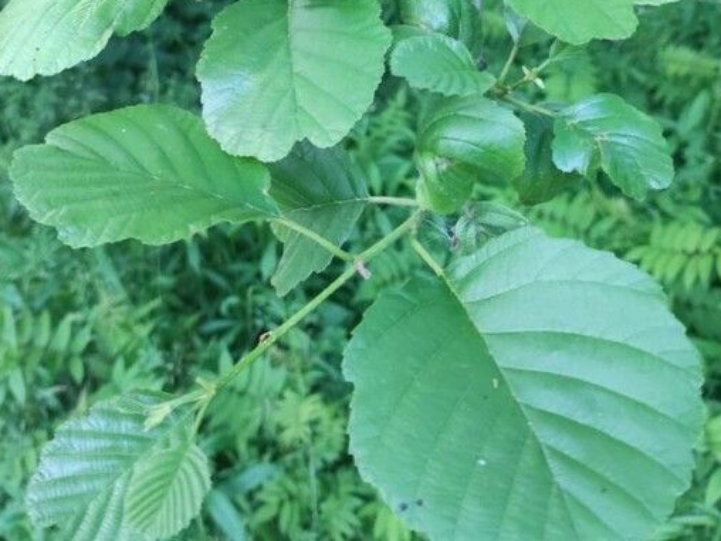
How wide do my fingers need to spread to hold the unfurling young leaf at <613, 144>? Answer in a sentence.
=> That'd be about 2.6 cm.
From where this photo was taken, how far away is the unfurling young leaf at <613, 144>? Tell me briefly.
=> 43.9 cm, roughly.
